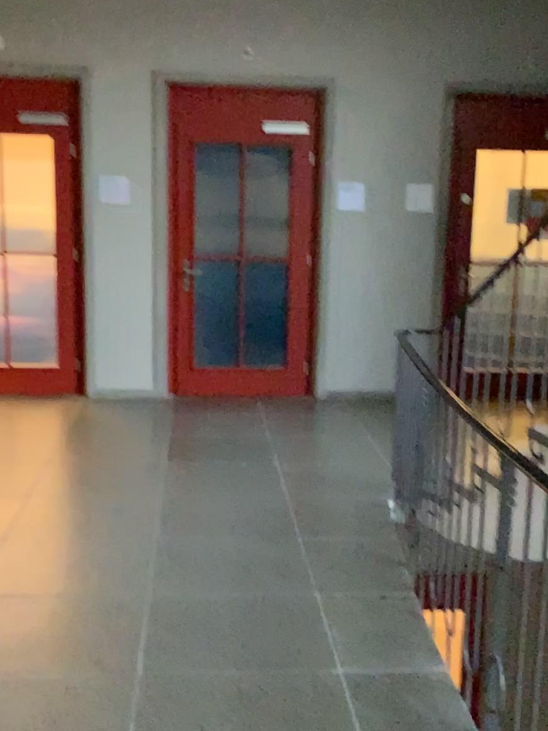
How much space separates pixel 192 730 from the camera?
9.73ft

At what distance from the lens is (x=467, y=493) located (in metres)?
3.21

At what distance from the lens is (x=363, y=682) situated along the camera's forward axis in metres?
3.29

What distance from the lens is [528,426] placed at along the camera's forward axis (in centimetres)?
400

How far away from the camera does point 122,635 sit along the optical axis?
3574 mm

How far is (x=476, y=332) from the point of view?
4.72 metres

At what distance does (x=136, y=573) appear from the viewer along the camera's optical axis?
4.12 meters

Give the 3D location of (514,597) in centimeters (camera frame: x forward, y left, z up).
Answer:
(272, -66, -63)

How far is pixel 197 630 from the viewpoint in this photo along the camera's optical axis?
3.63 m

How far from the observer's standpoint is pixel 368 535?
464 centimetres
